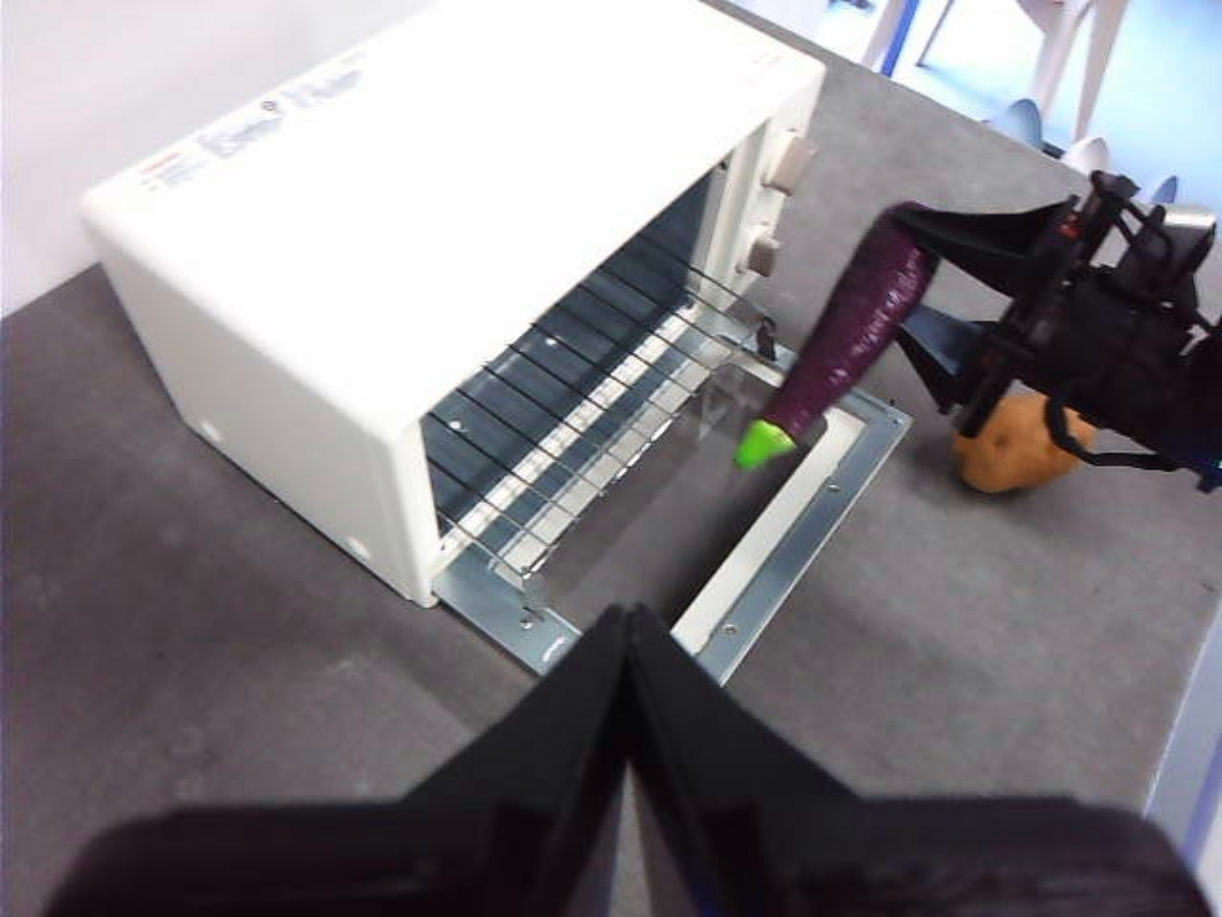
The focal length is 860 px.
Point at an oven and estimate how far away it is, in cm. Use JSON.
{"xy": [442, 190], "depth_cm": 42.1}
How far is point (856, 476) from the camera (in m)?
0.546
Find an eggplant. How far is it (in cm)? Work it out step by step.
Pixel: (850, 337)
Opposite edges: (816, 327), (873, 362)
Apparent size = sqrt((873 - 816)^2 + (362 - 327)^2) = 67 px
True size ≈ 3.6 cm
Distance from the camera = focal length * true size / apparent size = 860 * 3.6 / 67 = 46.2 cm
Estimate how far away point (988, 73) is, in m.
2.195
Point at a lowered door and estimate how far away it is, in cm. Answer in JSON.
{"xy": [802, 516], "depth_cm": 52.9}
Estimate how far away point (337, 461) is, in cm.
40.2
